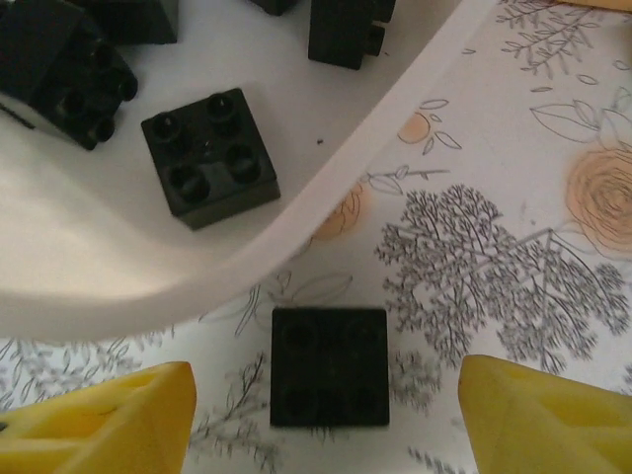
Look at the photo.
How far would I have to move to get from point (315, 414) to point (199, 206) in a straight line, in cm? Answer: The distance separating point (315, 414) and point (199, 206) is roughly 6 centimetres.
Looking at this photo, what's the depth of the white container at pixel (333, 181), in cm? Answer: The distance between the lens and the white container at pixel (333, 181) is 6 centimetres.
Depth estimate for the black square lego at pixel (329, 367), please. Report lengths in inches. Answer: Along the camera's viewing axis, the black square lego at pixel (329, 367) is 4 inches out.
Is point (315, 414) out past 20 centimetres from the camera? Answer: No
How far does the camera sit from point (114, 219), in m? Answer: The camera is separated from point (114, 219) by 0.12 metres.
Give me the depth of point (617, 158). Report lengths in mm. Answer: The camera is separated from point (617, 158) by 138 millimetres.
